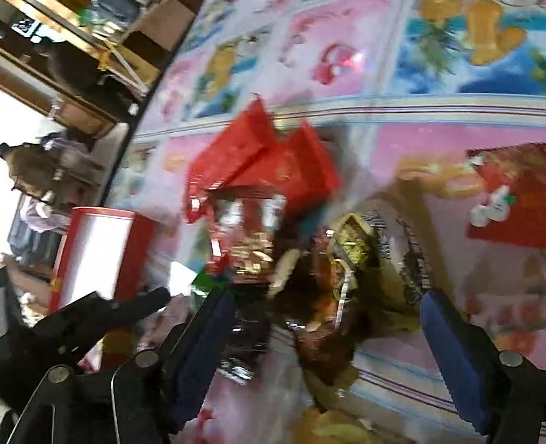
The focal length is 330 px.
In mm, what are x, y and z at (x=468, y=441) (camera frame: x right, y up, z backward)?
(80, -99, -102)

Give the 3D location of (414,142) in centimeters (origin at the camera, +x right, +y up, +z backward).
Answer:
(7.8, 4.5, -16.8)

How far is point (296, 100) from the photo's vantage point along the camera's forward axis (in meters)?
0.250

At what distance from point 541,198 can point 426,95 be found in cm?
10.4

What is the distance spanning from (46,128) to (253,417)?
5483mm

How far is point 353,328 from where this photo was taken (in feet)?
0.450

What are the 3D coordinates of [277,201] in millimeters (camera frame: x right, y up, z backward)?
(2, 11, -180)

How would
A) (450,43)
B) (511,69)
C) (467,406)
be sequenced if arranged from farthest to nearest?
(450,43), (511,69), (467,406)

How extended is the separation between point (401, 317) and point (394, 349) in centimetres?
2.3

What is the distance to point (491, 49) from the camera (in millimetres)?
148

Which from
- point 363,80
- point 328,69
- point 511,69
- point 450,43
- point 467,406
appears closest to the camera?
point 467,406

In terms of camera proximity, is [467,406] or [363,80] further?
[363,80]

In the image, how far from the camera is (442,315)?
8.7 cm

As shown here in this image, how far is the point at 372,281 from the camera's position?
13.3 centimetres

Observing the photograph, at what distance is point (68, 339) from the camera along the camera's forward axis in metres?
0.213

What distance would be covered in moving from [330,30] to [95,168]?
3710 millimetres

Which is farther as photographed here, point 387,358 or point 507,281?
point 387,358

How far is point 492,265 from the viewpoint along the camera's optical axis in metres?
0.123

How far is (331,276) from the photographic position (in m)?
0.142

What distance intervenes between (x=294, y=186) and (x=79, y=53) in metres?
3.162

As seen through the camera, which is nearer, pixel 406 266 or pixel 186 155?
pixel 406 266

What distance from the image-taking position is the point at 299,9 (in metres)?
0.307

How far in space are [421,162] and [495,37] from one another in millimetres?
102
